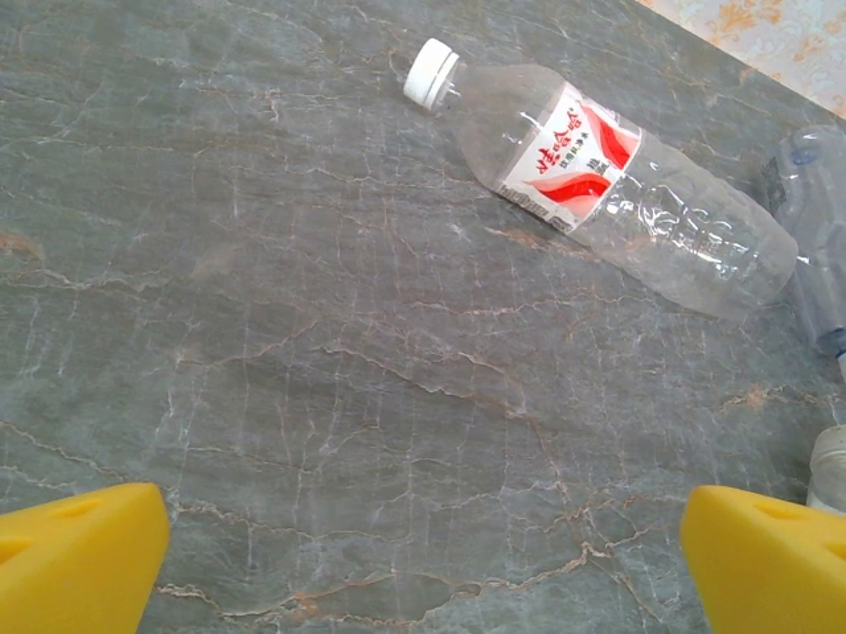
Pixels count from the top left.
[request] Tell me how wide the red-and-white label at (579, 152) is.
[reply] 4 cm
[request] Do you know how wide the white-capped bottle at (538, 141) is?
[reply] 6 cm
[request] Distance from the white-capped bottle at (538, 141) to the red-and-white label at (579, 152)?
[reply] 2 cm
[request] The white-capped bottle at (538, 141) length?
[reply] 22 cm
